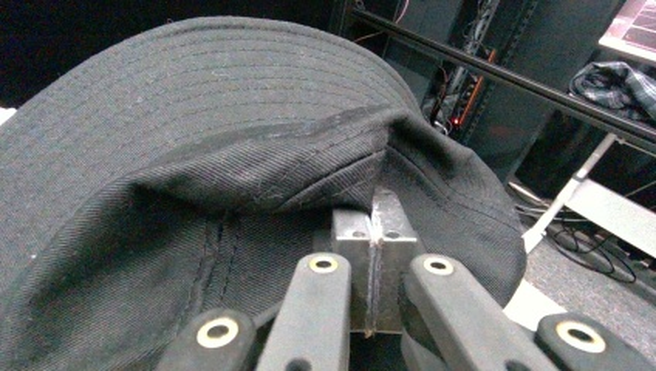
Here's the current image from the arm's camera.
In this picture, how far from the camera is the spot at 630,74?
Options: 194 centimetres | 41 centimetres | 89 centimetres | 423 centimetres
89 centimetres
Which is closest to the camera between the spot at 410,20 and the spot at 447,115?
Options: the spot at 447,115 | the spot at 410,20
the spot at 410,20
Find the depth of the spot at 584,257.
Options: 250 centimetres | 167 centimetres
167 centimetres
From where this photo was taken, how far away is the spot at 495,19?
Options: 163 centimetres | 91 centimetres | 51 centimetres
163 centimetres
How far back from the lens is the spot at 636,328?
Options: 294 centimetres | 430 centimetres | 137 centimetres | 201 centimetres
137 centimetres
